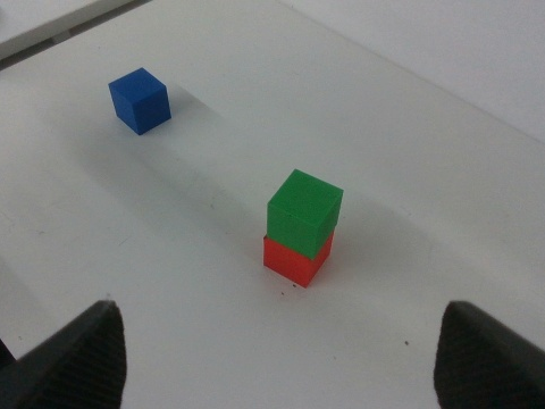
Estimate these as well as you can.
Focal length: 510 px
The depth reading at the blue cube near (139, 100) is 59.5cm.
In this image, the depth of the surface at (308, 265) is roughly 47.8cm.
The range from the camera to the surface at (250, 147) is 63.2cm.
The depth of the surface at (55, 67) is 70.4cm.
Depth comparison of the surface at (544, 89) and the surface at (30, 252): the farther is the surface at (544, 89).
